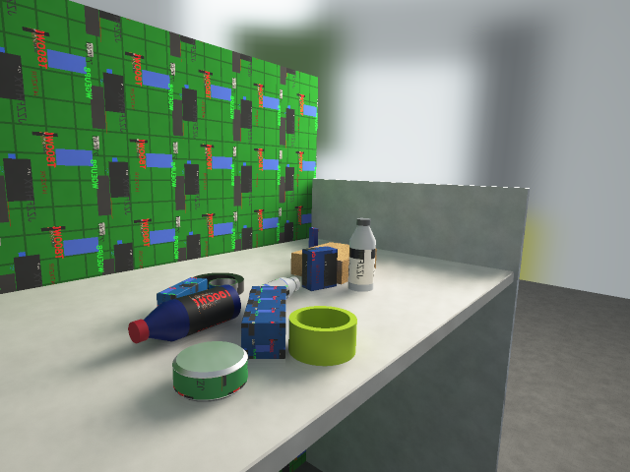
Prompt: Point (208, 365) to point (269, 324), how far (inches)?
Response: 4.1

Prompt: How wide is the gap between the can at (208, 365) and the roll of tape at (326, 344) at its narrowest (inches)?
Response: 2.9

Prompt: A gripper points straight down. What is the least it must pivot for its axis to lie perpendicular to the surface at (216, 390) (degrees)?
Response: 90

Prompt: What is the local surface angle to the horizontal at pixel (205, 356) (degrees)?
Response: 0

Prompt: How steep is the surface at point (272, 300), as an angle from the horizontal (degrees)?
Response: 0

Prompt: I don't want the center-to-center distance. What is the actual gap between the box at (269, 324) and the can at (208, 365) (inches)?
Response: 0.8

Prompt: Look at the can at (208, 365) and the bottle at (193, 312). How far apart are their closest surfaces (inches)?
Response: 2.9

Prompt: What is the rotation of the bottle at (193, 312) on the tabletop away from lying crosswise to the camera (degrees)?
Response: 53

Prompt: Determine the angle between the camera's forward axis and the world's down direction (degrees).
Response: 80

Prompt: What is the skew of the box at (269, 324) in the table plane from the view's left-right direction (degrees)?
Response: 86

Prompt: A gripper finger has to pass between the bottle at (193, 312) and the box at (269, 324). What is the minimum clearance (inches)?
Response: 0.6

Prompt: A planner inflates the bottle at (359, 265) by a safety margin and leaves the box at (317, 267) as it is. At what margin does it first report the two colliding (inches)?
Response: 1.0

